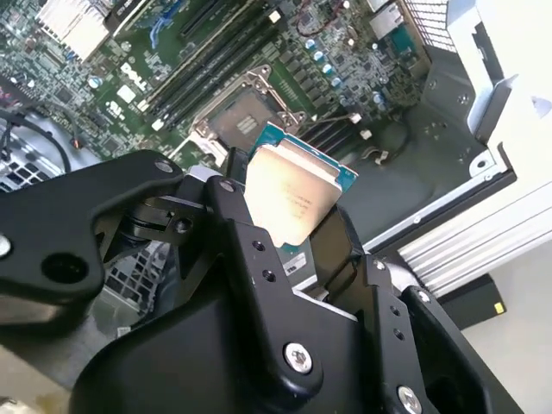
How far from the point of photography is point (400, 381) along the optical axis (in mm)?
72

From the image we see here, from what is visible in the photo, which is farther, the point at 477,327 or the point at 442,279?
the point at 477,327

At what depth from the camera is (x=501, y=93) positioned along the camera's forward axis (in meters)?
0.193

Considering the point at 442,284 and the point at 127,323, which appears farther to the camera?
the point at 442,284

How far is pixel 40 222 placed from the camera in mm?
65

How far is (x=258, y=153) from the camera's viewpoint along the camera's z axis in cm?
13.4

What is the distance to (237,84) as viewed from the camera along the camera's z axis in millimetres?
317

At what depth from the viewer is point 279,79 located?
31.7 centimetres

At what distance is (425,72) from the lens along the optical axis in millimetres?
304

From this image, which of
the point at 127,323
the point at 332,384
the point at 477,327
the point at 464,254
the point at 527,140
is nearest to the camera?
the point at 332,384

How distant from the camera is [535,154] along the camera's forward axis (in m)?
0.203

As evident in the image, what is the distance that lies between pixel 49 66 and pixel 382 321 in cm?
35.4

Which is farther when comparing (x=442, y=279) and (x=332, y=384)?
(x=442, y=279)

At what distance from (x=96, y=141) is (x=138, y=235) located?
0.960ft

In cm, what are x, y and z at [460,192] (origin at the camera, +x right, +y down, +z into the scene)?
(11.8, -0.9, 21.7)

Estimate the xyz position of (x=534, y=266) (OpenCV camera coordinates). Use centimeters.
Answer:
(80.4, 18.5, 104.7)

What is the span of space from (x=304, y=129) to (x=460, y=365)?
0.280 m

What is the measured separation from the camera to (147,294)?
1.267 feet

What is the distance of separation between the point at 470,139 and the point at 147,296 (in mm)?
349

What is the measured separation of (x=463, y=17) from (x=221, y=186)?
0.163 metres

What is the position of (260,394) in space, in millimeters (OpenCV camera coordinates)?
(-3, 34, 61)

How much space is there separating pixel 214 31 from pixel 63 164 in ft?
0.734

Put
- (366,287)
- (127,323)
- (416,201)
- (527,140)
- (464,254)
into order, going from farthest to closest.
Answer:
(464,254)
(127,323)
(416,201)
(527,140)
(366,287)
